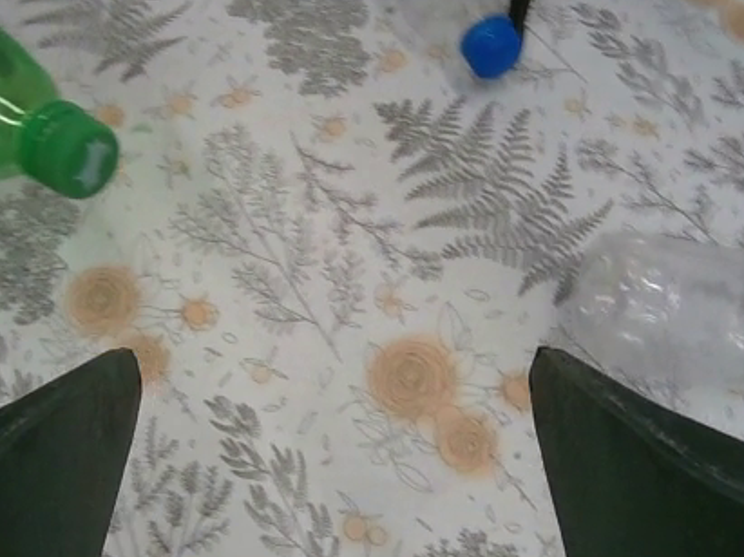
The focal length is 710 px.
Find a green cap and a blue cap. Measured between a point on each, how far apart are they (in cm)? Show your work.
Green cap: at (69, 152), depth ≈ 25.5 cm
Blue cap: at (491, 44), depth ≈ 37.7 cm
Difference across the image ≈ 19.4 cm
Depth difference = 37.7 - 25.5 = 12.2 cm
Straight-line distance = √(difference across the image² + depth difference²) = √(19.4² + 12.2²) = 22.9 cm
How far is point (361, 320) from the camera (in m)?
0.374
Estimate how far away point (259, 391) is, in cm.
36.3
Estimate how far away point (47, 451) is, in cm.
10.2
